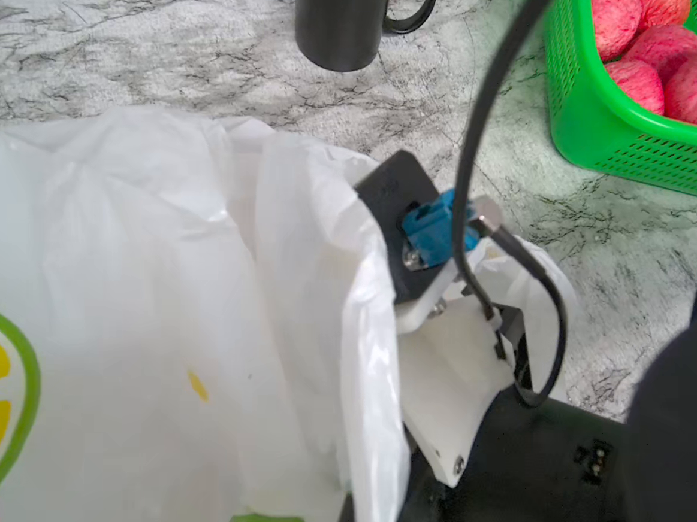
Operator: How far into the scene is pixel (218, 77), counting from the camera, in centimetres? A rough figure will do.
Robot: 34 centimetres.
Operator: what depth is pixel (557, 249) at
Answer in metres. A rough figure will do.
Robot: 0.33 metres.
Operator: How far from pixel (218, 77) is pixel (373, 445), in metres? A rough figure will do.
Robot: 0.34 metres.
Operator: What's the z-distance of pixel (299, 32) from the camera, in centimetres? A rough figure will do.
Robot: 35 centimetres.
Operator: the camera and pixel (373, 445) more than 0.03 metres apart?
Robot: Yes.
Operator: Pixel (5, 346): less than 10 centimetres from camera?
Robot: No.
